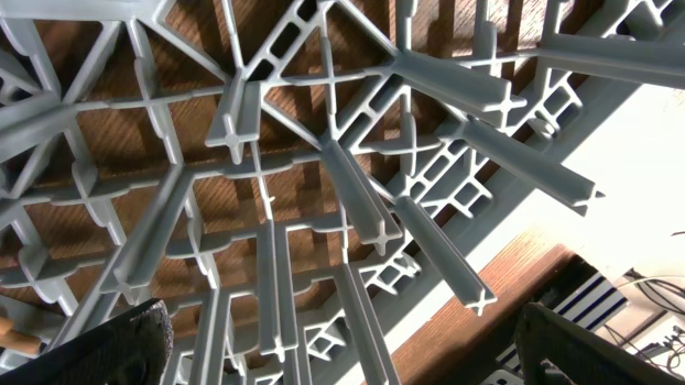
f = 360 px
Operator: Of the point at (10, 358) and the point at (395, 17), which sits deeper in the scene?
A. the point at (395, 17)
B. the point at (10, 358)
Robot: B.
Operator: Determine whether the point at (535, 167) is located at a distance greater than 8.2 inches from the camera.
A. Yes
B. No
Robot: B.
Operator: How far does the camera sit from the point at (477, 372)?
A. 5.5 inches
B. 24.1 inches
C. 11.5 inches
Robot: C.
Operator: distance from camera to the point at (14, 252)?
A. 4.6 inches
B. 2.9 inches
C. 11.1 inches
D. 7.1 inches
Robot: D.
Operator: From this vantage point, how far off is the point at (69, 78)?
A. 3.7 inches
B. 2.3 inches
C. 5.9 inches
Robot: C.
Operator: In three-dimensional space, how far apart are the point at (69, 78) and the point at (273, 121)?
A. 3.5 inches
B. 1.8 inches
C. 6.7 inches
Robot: A.
